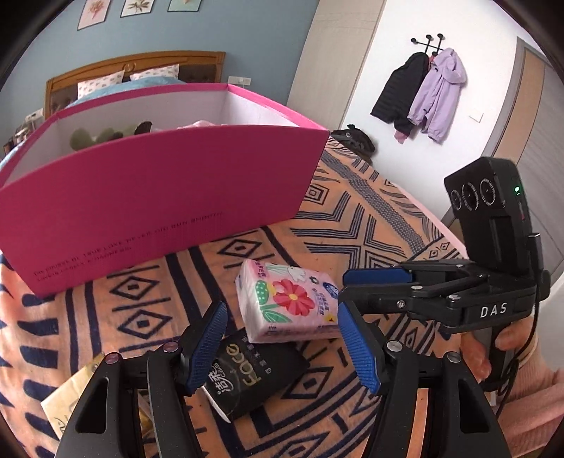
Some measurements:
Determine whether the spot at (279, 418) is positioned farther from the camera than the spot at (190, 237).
No.
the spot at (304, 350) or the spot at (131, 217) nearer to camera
The spot at (131, 217).
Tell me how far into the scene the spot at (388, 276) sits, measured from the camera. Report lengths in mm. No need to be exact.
165 mm.
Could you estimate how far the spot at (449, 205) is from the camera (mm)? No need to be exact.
1101 mm.
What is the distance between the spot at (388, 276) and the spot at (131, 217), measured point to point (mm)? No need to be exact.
200 mm.
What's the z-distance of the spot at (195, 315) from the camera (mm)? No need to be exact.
142 mm.
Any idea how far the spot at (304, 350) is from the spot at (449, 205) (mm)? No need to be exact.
1483 mm.
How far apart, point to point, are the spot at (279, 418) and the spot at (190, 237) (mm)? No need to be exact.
152 mm.
